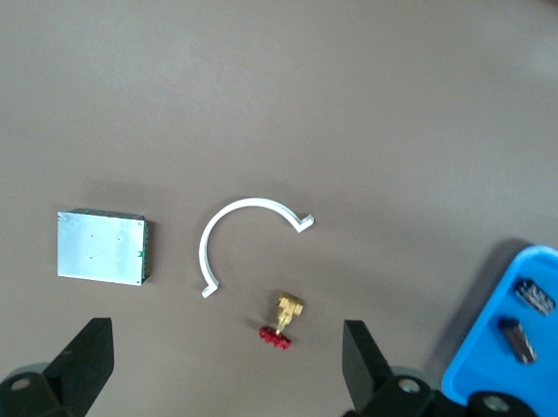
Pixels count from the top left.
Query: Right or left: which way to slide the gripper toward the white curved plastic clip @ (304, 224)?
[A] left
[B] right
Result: B
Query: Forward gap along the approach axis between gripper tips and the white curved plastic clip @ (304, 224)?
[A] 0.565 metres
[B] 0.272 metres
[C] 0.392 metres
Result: C
